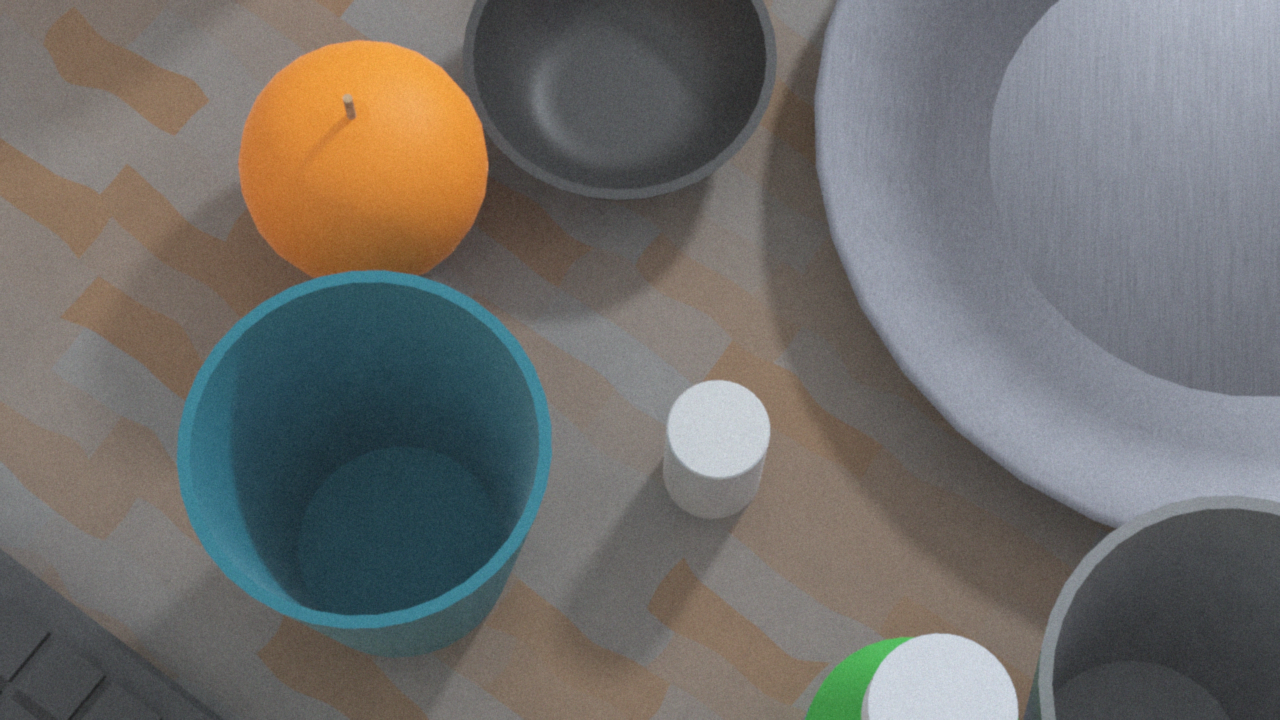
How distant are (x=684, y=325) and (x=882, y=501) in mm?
75

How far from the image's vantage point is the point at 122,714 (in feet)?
1.880

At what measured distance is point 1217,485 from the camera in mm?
599

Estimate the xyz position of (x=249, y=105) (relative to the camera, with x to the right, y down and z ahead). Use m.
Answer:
(-0.114, -0.074, 0.649)

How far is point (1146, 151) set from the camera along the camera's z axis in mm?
644

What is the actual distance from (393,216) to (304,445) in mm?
65

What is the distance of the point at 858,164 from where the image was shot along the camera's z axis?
0.625 m

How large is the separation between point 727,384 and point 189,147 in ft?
0.588

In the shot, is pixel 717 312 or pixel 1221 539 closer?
pixel 1221 539

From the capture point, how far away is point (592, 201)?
2.102ft

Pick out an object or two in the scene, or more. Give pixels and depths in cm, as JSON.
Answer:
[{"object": "cup", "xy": [367, 458], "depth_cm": 61.0}]

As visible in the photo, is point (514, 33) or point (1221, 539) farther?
point (514, 33)

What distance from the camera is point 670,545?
607 millimetres

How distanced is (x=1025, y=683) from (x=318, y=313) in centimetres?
21.4

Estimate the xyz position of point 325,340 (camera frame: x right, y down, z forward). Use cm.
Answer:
(-7.8, -0.5, 55.0)

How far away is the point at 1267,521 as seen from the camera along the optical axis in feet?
1.655

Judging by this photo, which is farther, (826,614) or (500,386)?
(826,614)

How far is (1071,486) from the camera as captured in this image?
592mm
